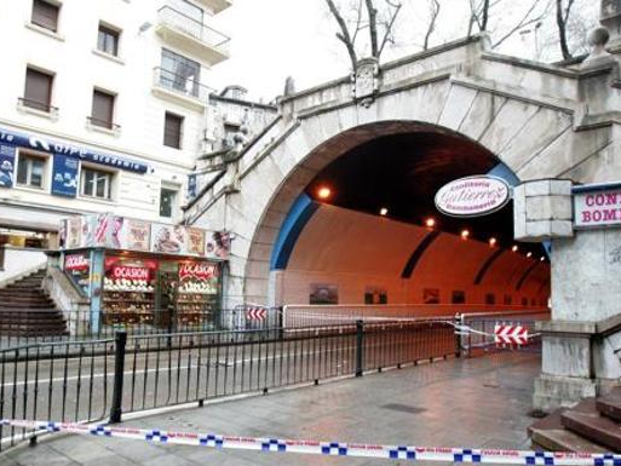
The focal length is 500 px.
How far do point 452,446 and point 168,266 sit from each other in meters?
13.3

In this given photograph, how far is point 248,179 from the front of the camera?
18604mm

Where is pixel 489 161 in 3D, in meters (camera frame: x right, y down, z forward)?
(6.26, -2.50, 17.68)

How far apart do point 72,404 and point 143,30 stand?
22.5 m

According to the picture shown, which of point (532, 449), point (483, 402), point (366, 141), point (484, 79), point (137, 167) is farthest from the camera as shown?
point (137, 167)

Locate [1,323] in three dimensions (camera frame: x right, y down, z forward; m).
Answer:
(-8.64, 2.54, 13.55)

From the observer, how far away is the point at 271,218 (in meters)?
18.4

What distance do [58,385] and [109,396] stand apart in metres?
1.44

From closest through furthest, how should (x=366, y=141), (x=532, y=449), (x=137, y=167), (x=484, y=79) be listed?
(x=532, y=449)
(x=484, y=79)
(x=366, y=141)
(x=137, y=167)

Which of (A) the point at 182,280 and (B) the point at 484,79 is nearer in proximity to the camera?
(B) the point at 484,79

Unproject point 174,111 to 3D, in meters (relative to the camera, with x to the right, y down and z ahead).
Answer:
(-7.44, -6.64, 26.95)

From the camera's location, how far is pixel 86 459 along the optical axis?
519 cm

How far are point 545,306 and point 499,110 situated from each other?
93.1 feet

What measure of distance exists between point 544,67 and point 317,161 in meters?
7.92

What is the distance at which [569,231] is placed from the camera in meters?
8.14

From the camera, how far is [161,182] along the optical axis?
2590cm

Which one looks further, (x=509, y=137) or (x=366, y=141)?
(x=366, y=141)

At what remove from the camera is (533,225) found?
27.5 ft

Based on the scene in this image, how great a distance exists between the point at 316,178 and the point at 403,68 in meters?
5.24

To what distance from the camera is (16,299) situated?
16216 millimetres

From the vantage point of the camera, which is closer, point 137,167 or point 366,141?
point 366,141

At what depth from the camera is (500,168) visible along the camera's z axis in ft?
40.2

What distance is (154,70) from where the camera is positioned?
2586 centimetres
